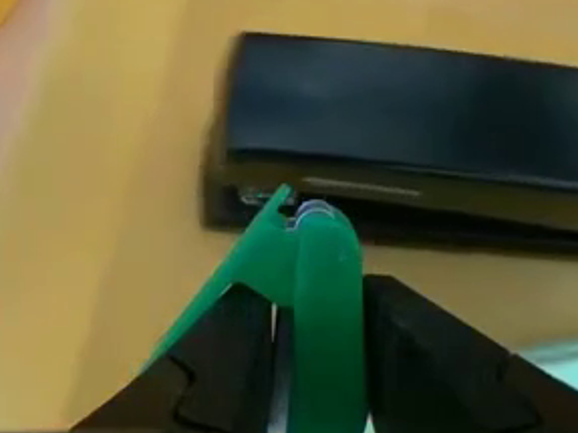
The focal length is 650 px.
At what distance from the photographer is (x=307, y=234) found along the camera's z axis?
0.313ft

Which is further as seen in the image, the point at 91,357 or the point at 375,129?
the point at 91,357

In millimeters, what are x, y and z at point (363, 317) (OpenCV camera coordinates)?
(11, 15, 100)

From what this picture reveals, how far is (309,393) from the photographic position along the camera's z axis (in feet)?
0.315

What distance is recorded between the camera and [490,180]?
0.433ft

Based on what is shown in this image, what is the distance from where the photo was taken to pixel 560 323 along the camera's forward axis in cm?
17.6

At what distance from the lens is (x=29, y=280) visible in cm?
13.1

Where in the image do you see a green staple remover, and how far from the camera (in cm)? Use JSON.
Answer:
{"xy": [311, 339], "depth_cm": 9.5}

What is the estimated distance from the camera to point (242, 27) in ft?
0.636

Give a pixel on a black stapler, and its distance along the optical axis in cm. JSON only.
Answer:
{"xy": [518, 164], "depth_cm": 13.2}

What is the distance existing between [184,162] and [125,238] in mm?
27

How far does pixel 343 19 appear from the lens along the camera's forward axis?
0.196 meters

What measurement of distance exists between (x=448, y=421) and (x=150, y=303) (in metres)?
0.114

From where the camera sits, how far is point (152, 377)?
71 millimetres

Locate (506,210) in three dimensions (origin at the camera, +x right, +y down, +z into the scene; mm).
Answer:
(46, -1, 142)

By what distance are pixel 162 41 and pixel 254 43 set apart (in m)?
0.055

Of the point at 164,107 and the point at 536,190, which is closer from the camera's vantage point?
the point at 536,190

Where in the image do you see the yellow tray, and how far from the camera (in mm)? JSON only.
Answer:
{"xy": [146, 113], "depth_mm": 176}

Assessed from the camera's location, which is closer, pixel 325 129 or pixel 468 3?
pixel 325 129

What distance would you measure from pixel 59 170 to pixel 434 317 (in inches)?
3.33
